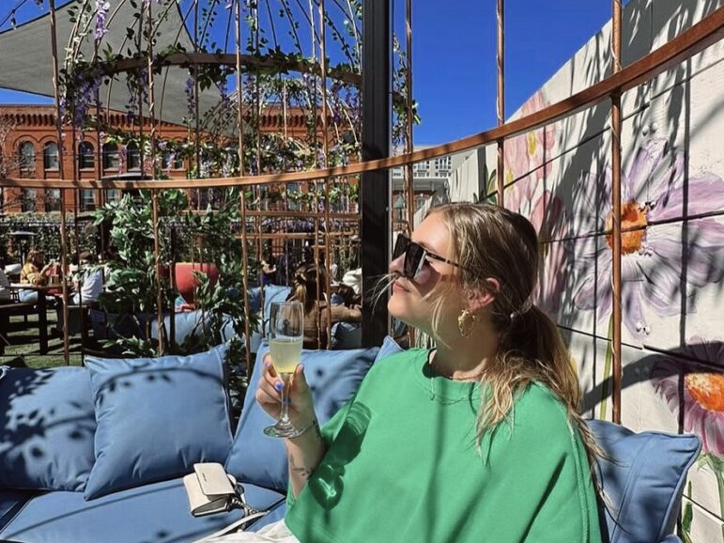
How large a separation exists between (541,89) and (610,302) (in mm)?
1529

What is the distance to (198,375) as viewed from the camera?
103 inches

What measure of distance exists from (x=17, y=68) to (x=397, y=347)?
6076 millimetres

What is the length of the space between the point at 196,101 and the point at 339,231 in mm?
4006

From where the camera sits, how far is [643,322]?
1.68 meters

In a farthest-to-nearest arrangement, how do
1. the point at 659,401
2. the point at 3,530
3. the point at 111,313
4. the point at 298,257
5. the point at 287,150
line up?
the point at 298,257 > the point at 287,150 > the point at 111,313 > the point at 3,530 > the point at 659,401

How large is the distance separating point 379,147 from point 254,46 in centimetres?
168

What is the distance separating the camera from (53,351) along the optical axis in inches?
298

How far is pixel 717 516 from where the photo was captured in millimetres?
1375

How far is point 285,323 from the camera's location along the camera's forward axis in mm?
1398

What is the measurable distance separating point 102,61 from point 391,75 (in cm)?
250

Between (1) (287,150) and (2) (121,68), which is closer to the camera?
(2) (121,68)

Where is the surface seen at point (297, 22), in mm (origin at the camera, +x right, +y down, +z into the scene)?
(-520, -2004, 4468)

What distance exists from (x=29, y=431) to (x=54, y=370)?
0.31 m

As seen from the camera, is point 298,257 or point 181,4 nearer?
point 181,4

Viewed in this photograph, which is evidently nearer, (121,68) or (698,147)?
(698,147)

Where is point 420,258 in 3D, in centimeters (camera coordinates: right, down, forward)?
(15, -3, 144)

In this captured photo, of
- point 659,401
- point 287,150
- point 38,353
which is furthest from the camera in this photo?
point 38,353

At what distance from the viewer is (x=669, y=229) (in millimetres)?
1564

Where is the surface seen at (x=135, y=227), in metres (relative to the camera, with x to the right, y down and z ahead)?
(-1.38, -0.27, 3.42)

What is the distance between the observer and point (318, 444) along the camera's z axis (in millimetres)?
1530

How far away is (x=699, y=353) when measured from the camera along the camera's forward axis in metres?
1.43

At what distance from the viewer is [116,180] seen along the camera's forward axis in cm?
342
